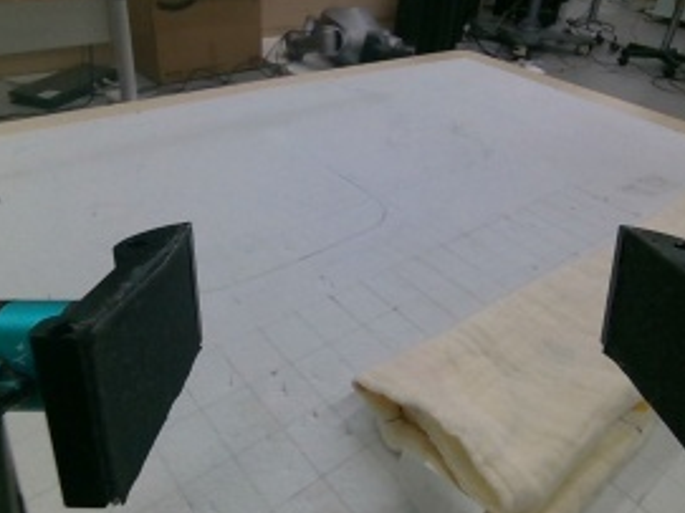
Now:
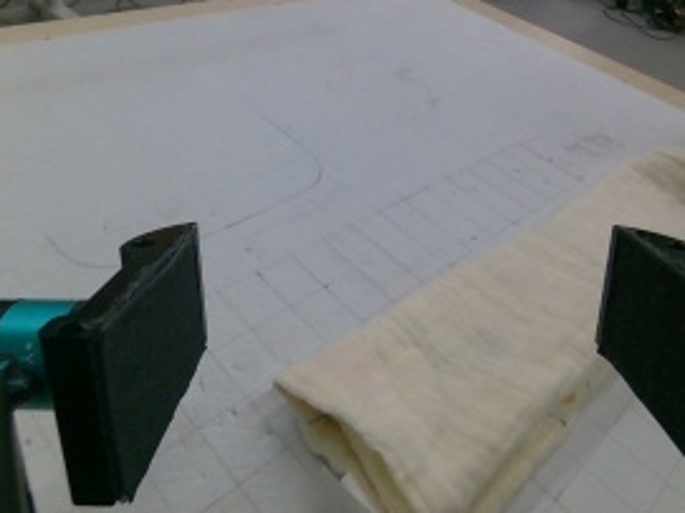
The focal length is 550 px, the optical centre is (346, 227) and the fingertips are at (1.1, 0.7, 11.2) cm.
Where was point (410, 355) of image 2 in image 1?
[480, 363]
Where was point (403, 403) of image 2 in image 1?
[476, 405]
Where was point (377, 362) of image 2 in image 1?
[449, 368]
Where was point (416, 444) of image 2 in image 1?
[491, 437]
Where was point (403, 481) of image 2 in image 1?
[481, 463]
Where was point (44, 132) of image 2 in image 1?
[138, 185]
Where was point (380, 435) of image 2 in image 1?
[457, 422]
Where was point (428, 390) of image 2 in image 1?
[499, 393]
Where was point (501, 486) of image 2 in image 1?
[580, 484]
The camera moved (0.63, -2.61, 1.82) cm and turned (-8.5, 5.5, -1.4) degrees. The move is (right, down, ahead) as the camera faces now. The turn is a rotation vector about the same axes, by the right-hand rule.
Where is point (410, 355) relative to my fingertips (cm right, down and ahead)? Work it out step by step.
In image 1: (480, 363)
Lens distortion: small
Corrected for the turn = (480, 363) rotated by (8.5, -5.5, 1.4) degrees = (420, 280)
Disparity in y = 280 − 355 = -75 px
Pixels from centre = 280 − 227 = 53 px
Depth = (focal length × move down − pixels from centre × move ahead) ÷ disparity = (550 × (-2.61) − 53 × 1.82) ÷ (-75) = (-1435.5 − 96.46) ÷ (-75) = -1531.96 ÷ (-75) = 20.4 cm
Right of the camera = (x − centre x) × depth ÷ focal length = (410 − 346) × 20.4 ÷ 550 = 2.4 cm
Down from the camera = (y − centre y) × depth ÷ focal length = (355 − 227) × 20.4 ÷ 550 = 4.7 cm
From the fingertips = (right, down, depth) − fingertips = (2.4, 4.7, 20.4) − (1.1, 0.7, 11.2) = (1.3, 4.0, 9.2) cm
Would the fingertips close on that exact spot? no
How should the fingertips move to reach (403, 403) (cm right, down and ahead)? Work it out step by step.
In image 1: (476, 405)
Lens distortion: small
Corrected for the turn = (476, 405) rotated by (8.5, -5.5, 1.4) degrees = (414, 318)
Disparity in y = 318 − 403 = -85 px
Pixels from centre = 318 − 227 = 91 px
Depth = (focal length × move down − pixels from centre × move ahead) ÷ disparity = (550 × (-2.61) − 91 × 1.82) ÷ (-85) = (-1435.5 − 165.62) ÷ (-85) = -1601.12 ÷ (-85) = 18.8 cm
Right of the camera = (x − centre x) × depth ÷ focal length = (403 − 346) × 18.8 ÷ 550 = 1.9 cm
Down from the camera = (y − centre y) × depth ÷ focal length = (403 − 227) × 18.8 ÷ 550 = 6.0 cm
From the fingertips = (right, down, depth) − fingertips = (1.9, 6.0, 18.8) − (1.1, 0.7, 11.2) = (0.8, 5.3, 7.6) cm
Would the fingertips close on that exact spot? no
